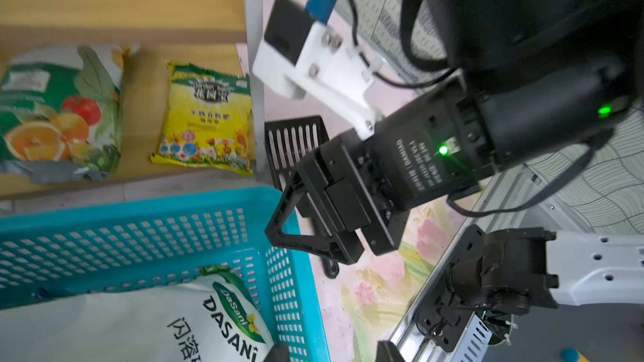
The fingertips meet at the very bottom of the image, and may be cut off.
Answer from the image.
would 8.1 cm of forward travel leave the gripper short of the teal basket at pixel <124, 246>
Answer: yes
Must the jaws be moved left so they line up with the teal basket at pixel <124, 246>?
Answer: yes
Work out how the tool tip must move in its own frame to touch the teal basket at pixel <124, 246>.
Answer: left by 21.3 cm, down by 5.3 cm, forward by 15.1 cm
